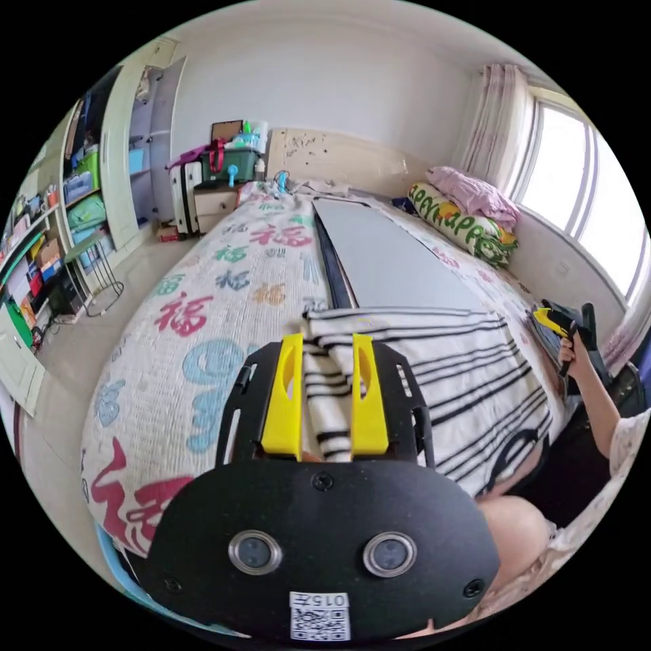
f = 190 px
Query: Tell me the distance from the camera to the surface at <466, 404>. Give it in centimeters.
Result: Approx. 32.3 cm
Query: Order the surface at <171, 239> and the surface at <308, 206> by distance to the camera: which is closest?
Result: The surface at <308, 206>
Query: How far away does the surface at <462, 211> sit from the point where this was shot (centimeters)?
Result: Approx. 125.9 cm
Query: In this picture, how far from the camera is the surface at <226, 382> (centimeters)?
Result: Approx. 29.6 cm
Query: Is the surface at <401, 330> more than 27 cm from where the picture was taken?
Result: Yes
